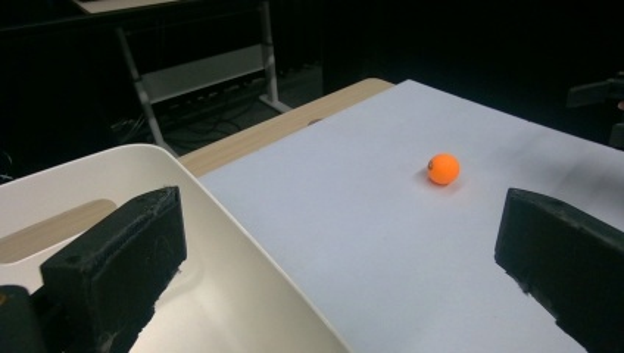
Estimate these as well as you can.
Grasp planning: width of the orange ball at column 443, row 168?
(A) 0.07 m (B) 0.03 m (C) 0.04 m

C

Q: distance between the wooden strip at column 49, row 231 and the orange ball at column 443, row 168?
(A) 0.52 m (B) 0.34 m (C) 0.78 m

A

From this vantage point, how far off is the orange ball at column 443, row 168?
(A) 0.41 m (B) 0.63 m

A

